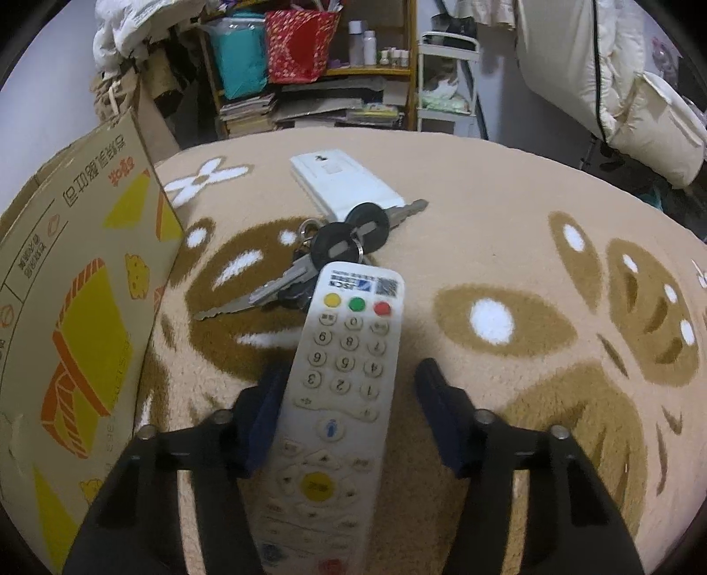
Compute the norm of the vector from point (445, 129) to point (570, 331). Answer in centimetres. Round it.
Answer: approx 109 centimetres
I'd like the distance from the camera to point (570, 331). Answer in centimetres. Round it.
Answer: I'd say 12 centimetres.
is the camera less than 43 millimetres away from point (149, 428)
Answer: no
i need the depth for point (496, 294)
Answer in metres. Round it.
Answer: It's about 0.14 metres away.
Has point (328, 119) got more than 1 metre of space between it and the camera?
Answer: no
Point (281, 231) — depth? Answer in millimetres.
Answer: Estimated at 171 millimetres.
